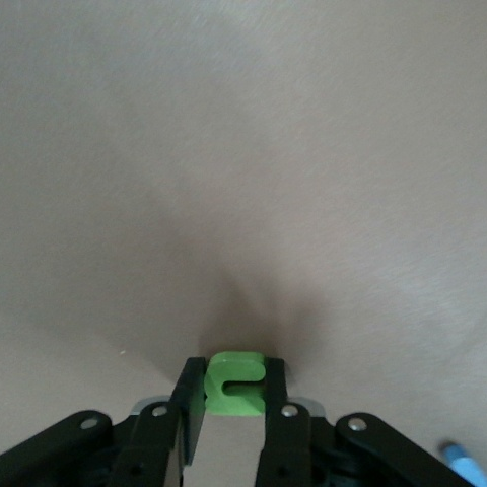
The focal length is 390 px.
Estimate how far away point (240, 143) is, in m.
0.146
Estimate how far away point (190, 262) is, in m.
0.154
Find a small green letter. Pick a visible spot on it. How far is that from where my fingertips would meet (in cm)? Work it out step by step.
Where the fingertips would meet: at (234, 396), depth ≈ 16.4 cm
Small green letter: at (234, 386), depth ≈ 15.4 cm
Ahead = object depth − fingertip depth = 15.4 − 16.4 = -1.0 cm
Right of the fingertips ≈ 0.1 cm
Down from the fingertips ≈ -0.8 cm
Straight-line distance = √(ahead² + right² + down²) = √((-1.0)² + 0.1² + (-0.8)²) = 1.3 cm
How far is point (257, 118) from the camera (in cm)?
14.4
